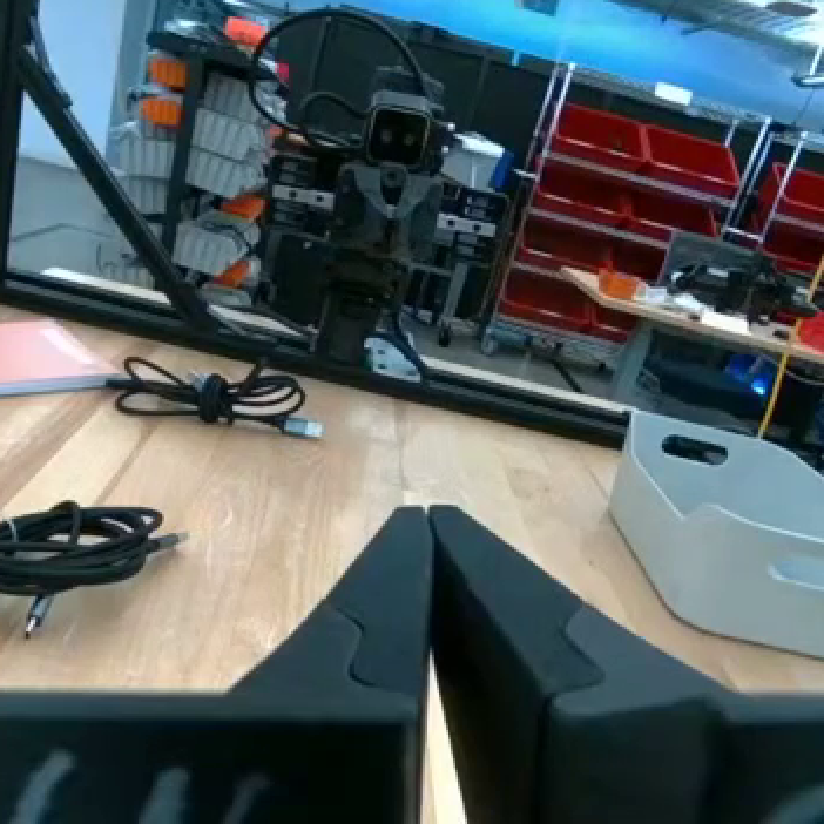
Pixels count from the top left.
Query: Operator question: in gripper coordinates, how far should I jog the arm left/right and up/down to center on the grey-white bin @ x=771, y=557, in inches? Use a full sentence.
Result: The sideways and vertical offset from the gripper's axis to the grey-white bin @ x=771, y=557 is 9.2 inches to the right and 7.1 inches down.
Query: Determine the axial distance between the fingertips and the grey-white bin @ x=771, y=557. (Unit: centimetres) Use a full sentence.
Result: Counting only the direction the gripper points, the grey-white bin @ x=771, y=557 is ahead of the jaw tips by 28.3 centimetres.
